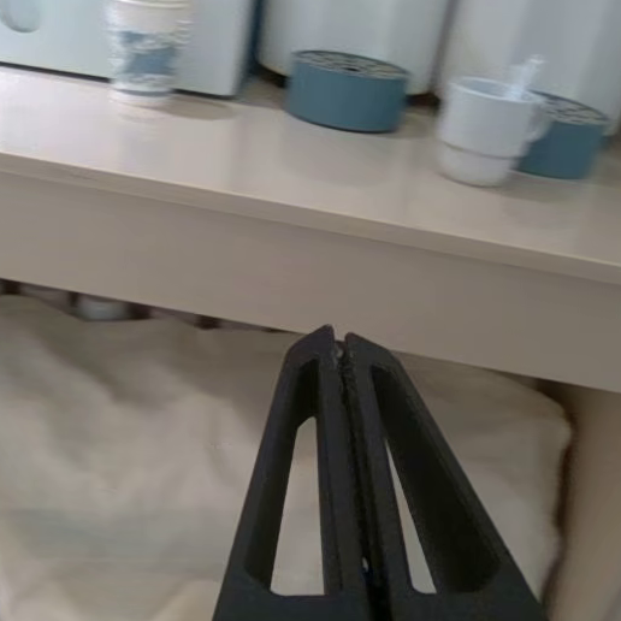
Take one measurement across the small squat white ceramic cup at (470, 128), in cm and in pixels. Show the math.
True size ≈ 7.4 cm
Endpoints: (440, 119), (527, 146)
Apparent size = √((527 − 440)² + (146 − 119)²) = 91 px
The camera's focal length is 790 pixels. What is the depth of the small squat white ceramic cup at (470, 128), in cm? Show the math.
Distance = focal length × true size ÷ apparent size = 790 × 7.4 ÷ 91 = 64.2 cm
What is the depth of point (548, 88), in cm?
78.0
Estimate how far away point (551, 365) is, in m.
0.613
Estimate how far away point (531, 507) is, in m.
0.846
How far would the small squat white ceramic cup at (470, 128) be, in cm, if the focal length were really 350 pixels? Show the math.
Distance = focal length × true size ÷ apparent size = 350 × 7.4 ÷ 91 = 28.5 cm
